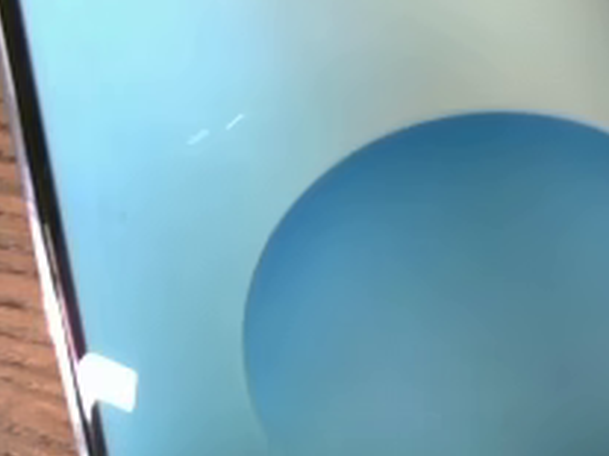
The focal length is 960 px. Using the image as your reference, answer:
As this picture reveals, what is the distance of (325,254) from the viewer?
0.224 feet

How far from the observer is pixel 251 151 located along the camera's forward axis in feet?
0.220

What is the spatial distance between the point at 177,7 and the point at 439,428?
3.5cm

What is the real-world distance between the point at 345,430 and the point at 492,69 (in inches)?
1.14

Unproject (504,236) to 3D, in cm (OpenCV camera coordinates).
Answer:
(1.4, 0.1, 6.6)

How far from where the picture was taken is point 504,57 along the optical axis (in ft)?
0.203

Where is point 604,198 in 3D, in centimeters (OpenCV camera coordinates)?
(2.1, -0.2, 6.4)

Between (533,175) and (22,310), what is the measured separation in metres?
0.048

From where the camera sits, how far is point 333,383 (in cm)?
7.1

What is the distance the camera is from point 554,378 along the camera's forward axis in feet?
0.225

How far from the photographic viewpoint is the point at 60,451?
0.306 ft

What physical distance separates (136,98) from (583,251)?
0.104 ft

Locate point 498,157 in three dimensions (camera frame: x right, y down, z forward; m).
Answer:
(0.013, -0.005, 0.064)

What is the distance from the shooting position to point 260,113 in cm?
6.6

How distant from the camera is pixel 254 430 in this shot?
0.073 m

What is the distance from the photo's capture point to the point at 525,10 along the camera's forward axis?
2.39 inches
